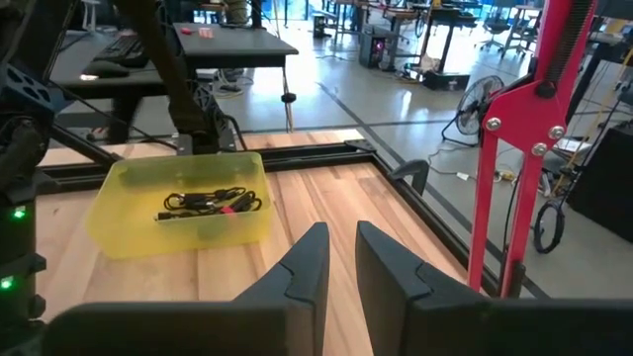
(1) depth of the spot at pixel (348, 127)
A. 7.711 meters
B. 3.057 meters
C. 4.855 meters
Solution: B
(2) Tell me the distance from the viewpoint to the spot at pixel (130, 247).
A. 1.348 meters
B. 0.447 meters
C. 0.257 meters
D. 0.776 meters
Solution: B
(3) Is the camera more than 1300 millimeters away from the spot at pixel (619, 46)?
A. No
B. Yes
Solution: B
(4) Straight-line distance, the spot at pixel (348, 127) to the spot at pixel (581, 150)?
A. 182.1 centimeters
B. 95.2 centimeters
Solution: A
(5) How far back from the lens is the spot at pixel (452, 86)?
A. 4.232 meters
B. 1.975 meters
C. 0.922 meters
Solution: A
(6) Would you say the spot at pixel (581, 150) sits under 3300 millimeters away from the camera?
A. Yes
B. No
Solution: A
